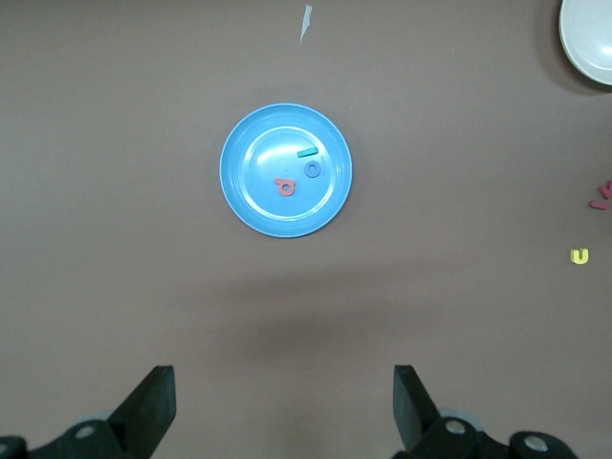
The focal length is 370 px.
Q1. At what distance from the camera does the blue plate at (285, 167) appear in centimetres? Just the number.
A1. 57

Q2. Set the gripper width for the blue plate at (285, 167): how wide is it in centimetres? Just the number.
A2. 20

